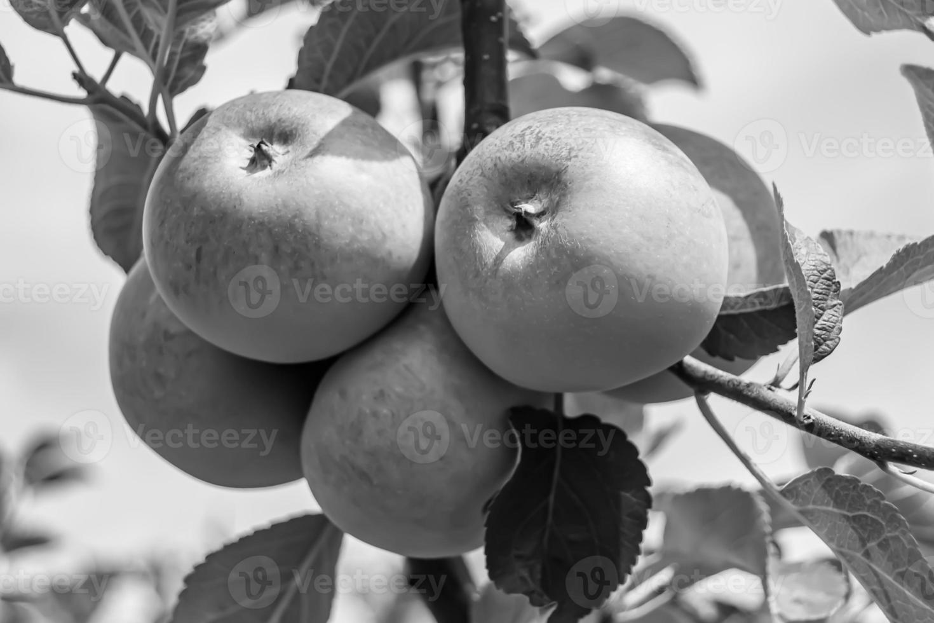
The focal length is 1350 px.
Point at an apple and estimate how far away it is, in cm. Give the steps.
Pixel: (578, 250)
Edge pixels: (438, 211), (721, 292)
Size in the image = √((721 - 438)² + (292 - 211)²) = 294 px
Physical size ≈ 7.2 cm
Depth = focal length × physical size / size in the image = 1350 × 7.2 / 294 = 33.1 cm
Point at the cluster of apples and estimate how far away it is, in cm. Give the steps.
Pixel: (403, 334)
Edge pixels: (114, 356), (777, 221)
Size in the image = √((777 - 114)² + (356 - 221)²) = 677 px
Physical size ≈ 17.3 cm
Depth = focal length × physical size / size in the image = 1350 × 17.3 / 677 = 34.5 cm
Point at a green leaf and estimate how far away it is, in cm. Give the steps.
Pixel: (121, 184)
Edge pixels: (119, 266), (131, 102)
Size in the image = √((131 - 119)² + (266 - 102)²) = 164 px
Physical size ≈ 5.5 cm
Depth = focal length × physical size / size in the image = 1350 × 5.5 / 164 = 45.3 cm
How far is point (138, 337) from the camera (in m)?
0.377
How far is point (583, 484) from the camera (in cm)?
36.0
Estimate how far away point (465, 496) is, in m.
0.351
